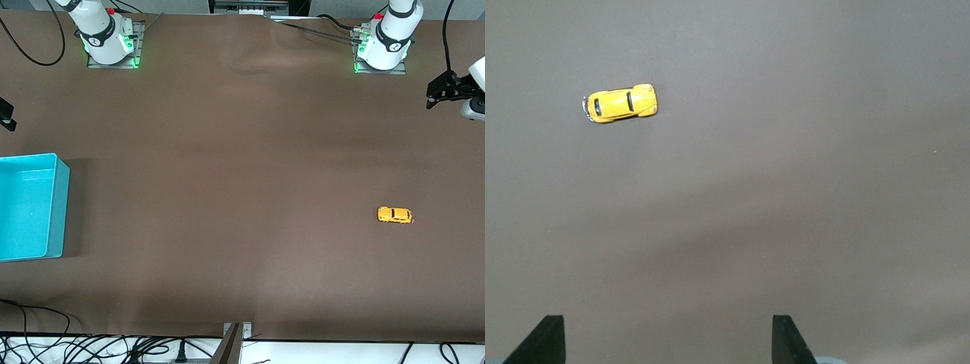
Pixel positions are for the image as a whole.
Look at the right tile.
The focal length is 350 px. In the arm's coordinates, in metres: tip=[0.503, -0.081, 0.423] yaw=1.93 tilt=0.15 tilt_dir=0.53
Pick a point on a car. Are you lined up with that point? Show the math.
Car: pixel (622, 102)
Going straight down, the gripper lands at: (678, 164)
Offset right in the picture ≈ -0.084 m
Offset up in the picture ≈ 0.101 m
Picture right, in the arm's axes = (cos(yaw), sin(yaw)) = (cos(1.93), sin(1.93)) = (-0.352, 0.936)
Picture up, in the arm's axes = (-sin(yaw), cos(yaw)) = (-0.936, -0.352)
Move = offset right * picture right + offset up * picture up = -0.084 * (-0.352, 0.936) + 0.101 * (-0.936, -0.352) = (-0.065, -0.114) m
Target = tip + move = (0.503, -0.081) + (-0.065, -0.114) = (0.438, -0.195) m
Distance to move = sqrt((-0.065)^2 + (-0.114)^2) = 0.131 m
Lined up (within 0.02 m)? 0.131 >= 0.02, so no
